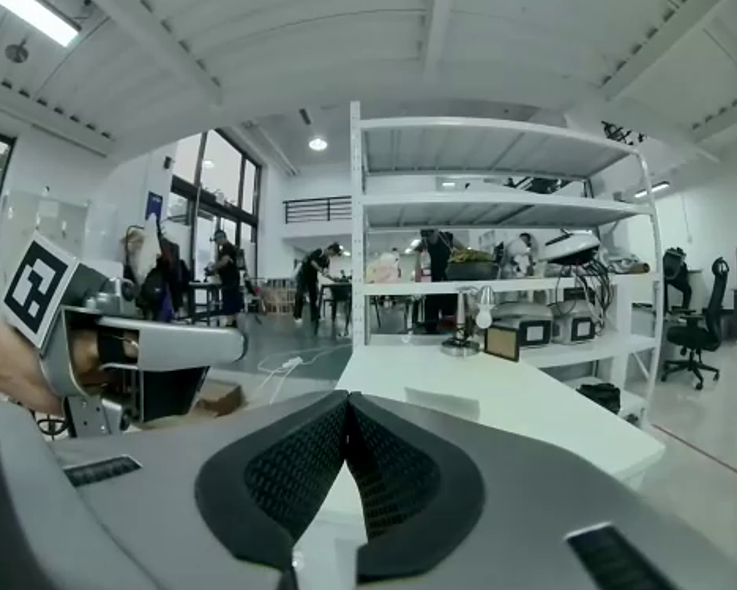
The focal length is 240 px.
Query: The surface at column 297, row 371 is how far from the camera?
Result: Approx. 74 in.
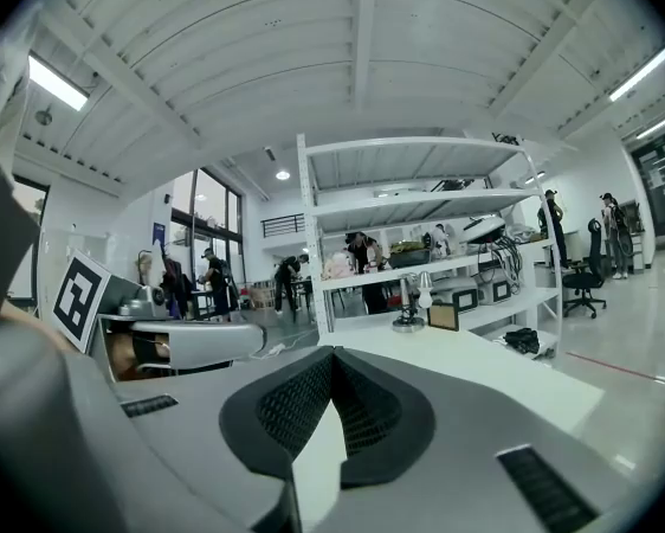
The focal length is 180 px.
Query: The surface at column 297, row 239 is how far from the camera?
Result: Approx. 245 in.
